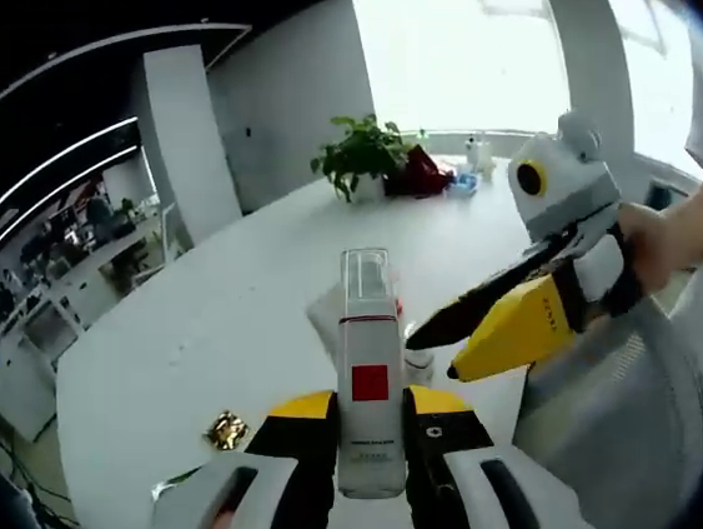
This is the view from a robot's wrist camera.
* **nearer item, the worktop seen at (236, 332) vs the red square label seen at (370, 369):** the red square label
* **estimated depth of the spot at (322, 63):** 82.2 inches
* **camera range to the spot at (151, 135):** 75.2 inches
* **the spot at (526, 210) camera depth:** 6.3 inches
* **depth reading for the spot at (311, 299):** 21.4 inches
